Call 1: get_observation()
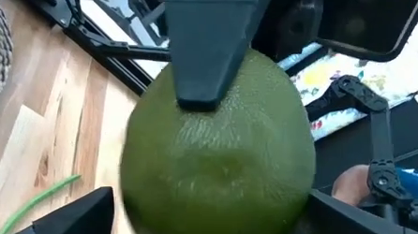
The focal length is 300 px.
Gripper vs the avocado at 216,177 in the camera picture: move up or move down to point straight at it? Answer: Up
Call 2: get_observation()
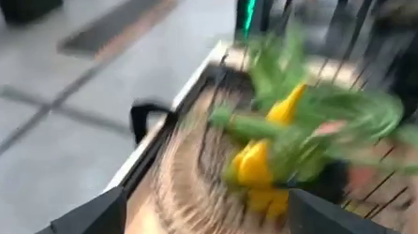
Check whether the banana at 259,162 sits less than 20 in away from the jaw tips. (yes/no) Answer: Yes
